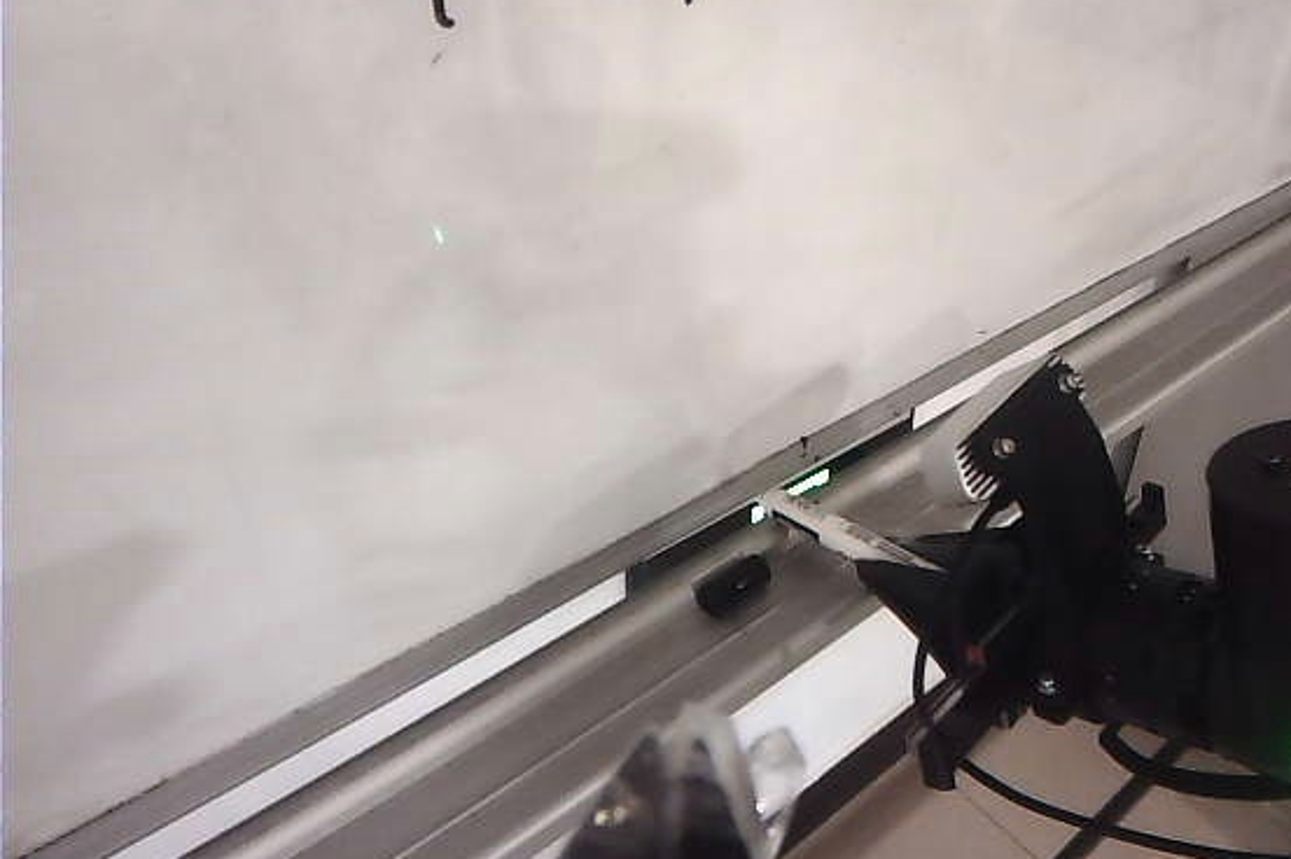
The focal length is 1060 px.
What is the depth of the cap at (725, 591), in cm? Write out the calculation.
Physical size: about 3.8 cm
Endpoints: (698, 608), (770, 564)
Size in pixels = sqrt((770 - 698)^2 + (608 - 564)^2) = 84 px
Depth = focal length * physical size / size in pixels = 1060 * 3.8 / 84 = 48.0 cm
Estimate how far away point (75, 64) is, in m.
0.235
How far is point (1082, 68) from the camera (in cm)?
51.1
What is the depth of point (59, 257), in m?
0.251
